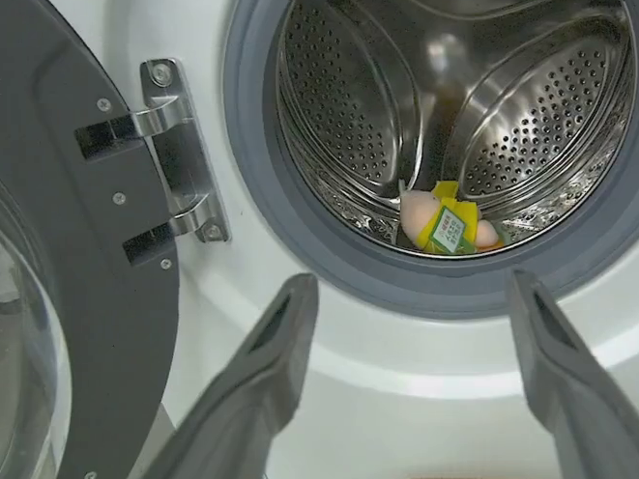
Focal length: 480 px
> Check whether the point at [159, 272] lies at a greater depth than the point at [1, 194].
yes
> farther from camera: the point at [340, 227] or the point at [41, 412]?
the point at [340, 227]
> Are the camera and the point at [162, 175] separated by more than 160 mm?
yes
> Let me know the depth of the point at [141, 49].
around 357 mm
> Would you say the point at [275, 239] lies more than 240 mm from where the camera is?
yes
> Distance, the point at [340, 227] to the point at [159, 272]?
around 170 mm
> The point at [162, 175] from the point at [141, 49], distance?
around 87 mm
